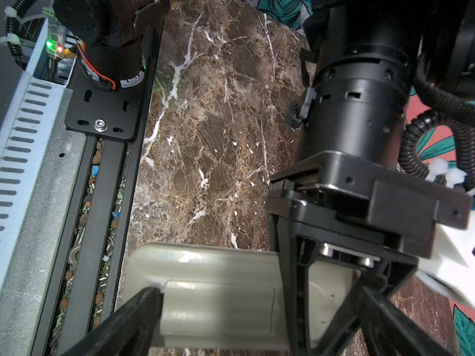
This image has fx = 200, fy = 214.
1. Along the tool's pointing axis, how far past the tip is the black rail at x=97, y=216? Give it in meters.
0.131 meters
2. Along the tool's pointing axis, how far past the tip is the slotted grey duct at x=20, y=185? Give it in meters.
0.126 meters
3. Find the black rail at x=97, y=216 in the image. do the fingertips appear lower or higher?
lower
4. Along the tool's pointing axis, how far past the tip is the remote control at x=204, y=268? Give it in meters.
0.012 meters
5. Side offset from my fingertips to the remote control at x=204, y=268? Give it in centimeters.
left 2.5 centimeters
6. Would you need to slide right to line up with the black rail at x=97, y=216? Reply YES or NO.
NO
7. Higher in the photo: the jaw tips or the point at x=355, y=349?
the jaw tips
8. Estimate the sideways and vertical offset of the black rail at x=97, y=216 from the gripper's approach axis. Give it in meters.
left 0.181 meters and down 0.047 meters
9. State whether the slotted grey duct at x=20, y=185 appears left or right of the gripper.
left
